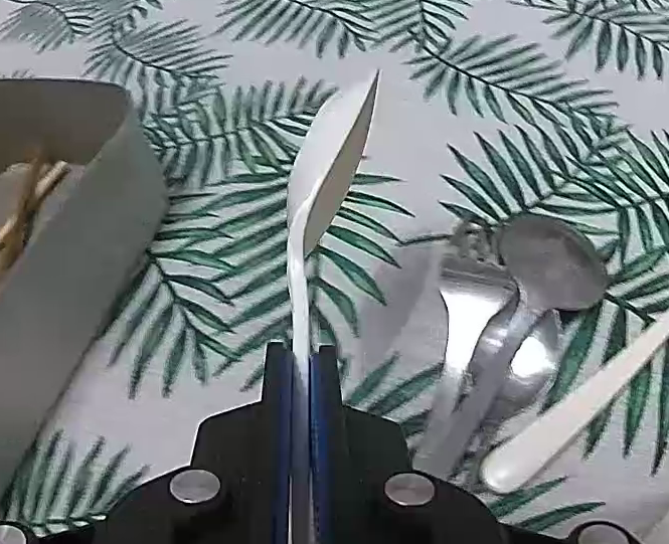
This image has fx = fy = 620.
Prompt: What is the direct line distance between the white plastic spoon located at (329,169) and the grey oblong tray located at (93,259) (cm)? Answer in JSON.
Response: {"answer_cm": 11.3}

Prompt: How far is the white plastic fork located at (656,330) from where the picture was taken (cm)? Answer in JSON.
Response: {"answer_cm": 19.2}

Prompt: Can you tell me whether the grey oblong tray located at (93,259) or the white plastic spoon located at (329,169) is closer to the camera? Answer in JSON.
Response: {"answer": "white plastic spoon"}

Prompt: Depth to the spot at (582,275), please. Use cm. Answer in JSON.
Response: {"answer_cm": 21.0}

Prompt: As seen in the photo, which lies farther from the camera: the spot at (130,452) or the spot at (382,448)? Answer in JSON.
Response: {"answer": "spot at (130,452)"}

Prompt: Does the spot at (150,27) lie farther from the camera than the spot at (213,534)? Answer in JSON.
Response: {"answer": true}

